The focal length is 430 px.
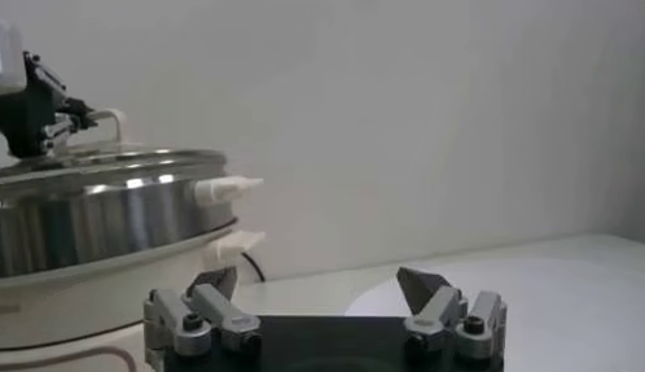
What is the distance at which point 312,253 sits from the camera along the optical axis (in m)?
0.765

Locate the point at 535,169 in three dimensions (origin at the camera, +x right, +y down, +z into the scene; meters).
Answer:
(0.370, -0.030, 0.767)

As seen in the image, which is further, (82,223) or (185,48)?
(185,48)

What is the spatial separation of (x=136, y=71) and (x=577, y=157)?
0.792 meters

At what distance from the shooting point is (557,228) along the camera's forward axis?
2.551ft

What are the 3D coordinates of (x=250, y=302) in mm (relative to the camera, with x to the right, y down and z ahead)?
(-110, 178, 654)

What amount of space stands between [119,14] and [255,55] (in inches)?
10.12

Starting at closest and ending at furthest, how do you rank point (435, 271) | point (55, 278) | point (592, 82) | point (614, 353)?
point (55, 278)
point (614, 353)
point (435, 271)
point (592, 82)

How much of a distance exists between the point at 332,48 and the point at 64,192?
532 millimetres

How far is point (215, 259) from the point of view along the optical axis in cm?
40.1

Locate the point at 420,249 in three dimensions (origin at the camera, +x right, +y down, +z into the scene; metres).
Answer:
(0.171, 0.111, 0.768)

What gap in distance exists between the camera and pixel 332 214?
29.96 inches

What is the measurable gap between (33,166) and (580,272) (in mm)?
626

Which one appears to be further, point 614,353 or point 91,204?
point 614,353

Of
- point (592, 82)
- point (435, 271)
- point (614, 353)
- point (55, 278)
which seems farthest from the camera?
point (592, 82)

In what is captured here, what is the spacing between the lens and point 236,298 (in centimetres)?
68.7

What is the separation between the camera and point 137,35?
0.745 m

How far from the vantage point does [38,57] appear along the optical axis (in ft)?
1.231

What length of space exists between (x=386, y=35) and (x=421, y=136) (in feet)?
0.601

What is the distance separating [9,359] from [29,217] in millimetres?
115

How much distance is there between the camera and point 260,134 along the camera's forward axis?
757 millimetres

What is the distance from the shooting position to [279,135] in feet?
2.478
